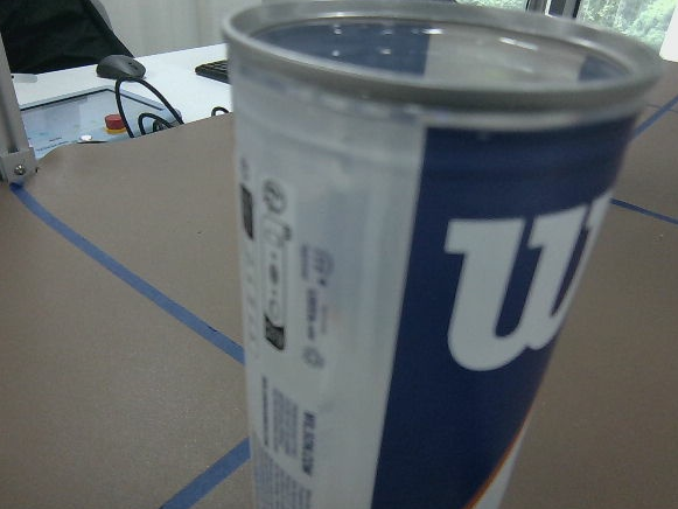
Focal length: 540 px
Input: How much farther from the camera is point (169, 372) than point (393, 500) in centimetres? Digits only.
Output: 19
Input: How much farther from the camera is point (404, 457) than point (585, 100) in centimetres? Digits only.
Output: 3
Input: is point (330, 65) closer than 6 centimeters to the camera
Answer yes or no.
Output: No
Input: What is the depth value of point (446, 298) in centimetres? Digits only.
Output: 9
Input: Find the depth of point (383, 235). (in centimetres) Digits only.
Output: 9
